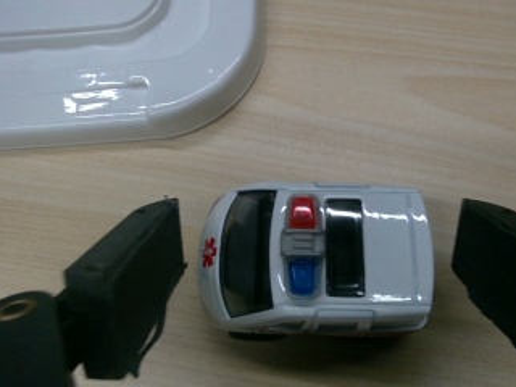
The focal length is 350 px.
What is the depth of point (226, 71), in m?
0.120
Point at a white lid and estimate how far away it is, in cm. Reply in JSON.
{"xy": [76, 71], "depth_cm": 12.8}
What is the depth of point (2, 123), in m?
0.119
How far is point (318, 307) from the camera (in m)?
0.083
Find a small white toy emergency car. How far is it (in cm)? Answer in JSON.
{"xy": [315, 263], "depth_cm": 8.5}
